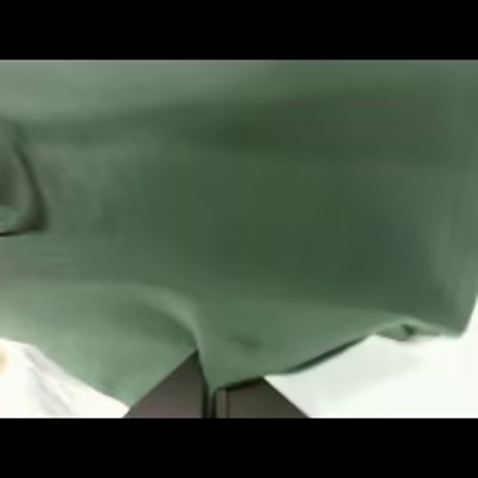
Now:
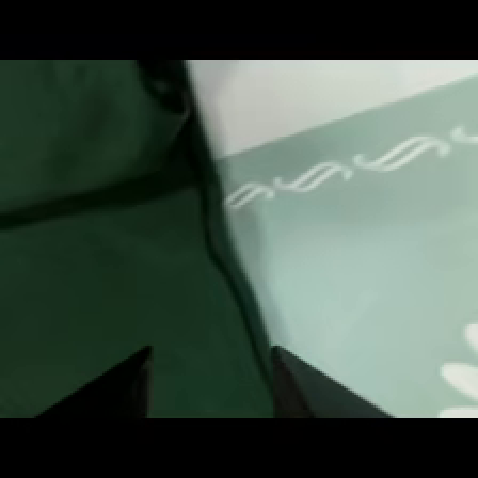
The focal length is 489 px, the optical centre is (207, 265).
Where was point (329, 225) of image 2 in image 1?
out of view
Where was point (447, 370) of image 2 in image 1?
out of view
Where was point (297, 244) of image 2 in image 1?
out of view
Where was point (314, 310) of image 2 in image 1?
out of view
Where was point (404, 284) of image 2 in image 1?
out of view
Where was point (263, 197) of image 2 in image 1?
out of view
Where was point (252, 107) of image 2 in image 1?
out of view
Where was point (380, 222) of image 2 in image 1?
out of view
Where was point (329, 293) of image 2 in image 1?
out of view
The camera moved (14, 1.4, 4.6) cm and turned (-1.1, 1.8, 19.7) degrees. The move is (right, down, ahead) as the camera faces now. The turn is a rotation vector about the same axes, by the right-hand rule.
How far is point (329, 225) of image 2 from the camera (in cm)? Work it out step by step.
In image 1: out of view, so can't triangulate
Depth ~ 21.0 cm
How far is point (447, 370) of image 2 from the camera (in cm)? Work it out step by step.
In image 1: out of view, so can't triangulate
Depth ~ 20.3 cm
